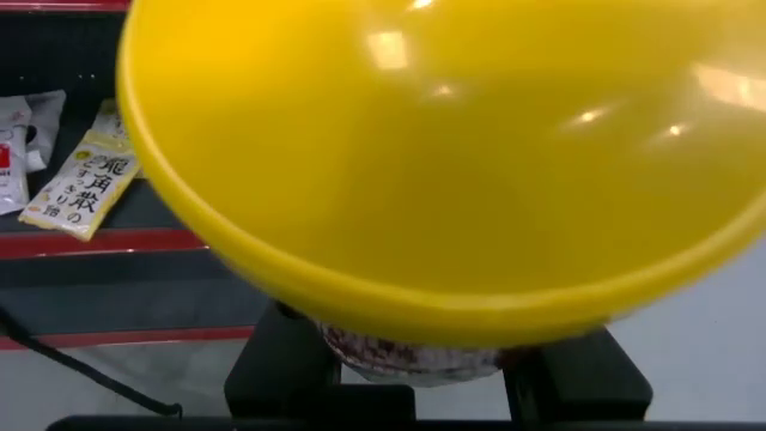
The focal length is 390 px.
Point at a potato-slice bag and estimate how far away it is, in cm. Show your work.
Location: (67, 208)
Endpoints: (54, 228), (116, 138)
Size in pixels = sqrt((116 - 54)**2 + (228 - 138)**2) = 109 px
Actual size ~ 18.0 cm
Distance = focal length * actual size / size in pixels = 390 * 18.0 / 109 = 64.4 cm
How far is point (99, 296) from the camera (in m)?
0.97
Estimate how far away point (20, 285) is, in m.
0.98
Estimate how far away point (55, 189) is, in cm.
63.4
